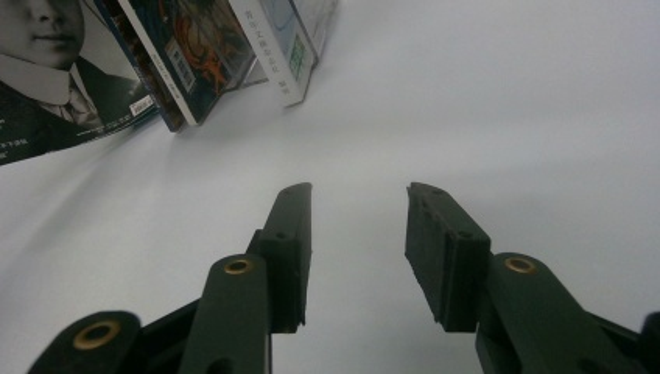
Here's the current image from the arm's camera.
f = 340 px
Prompt: what's the real distance the spot at pixel (358, 268) to the spot at pixel (318, 112)
Give it in inches. No need to be exact.
Response: 5 inches

Prompt: Which object lies further away from the lens, the spot at pixel (582, 284) or the spot at pixel (358, 268)?
Response: the spot at pixel (358, 268)

Prompt: how far away is the spot at pixel (175, 63) from the camera in this shot
Give it in inches. No need to be exact.
Response: 10 inches

Prompt: How far off is the spot at pixel (175, 63) from the spot at pixel (487, 91)? Give it in inches. No need to be exact.
Response: 9 inches

Prompt: How far back from the spot at pixel (487, 91) is the spot at pixel (97, 189) along the optical axis? Give it in inches. No need to be exact.
Response: 4 inches

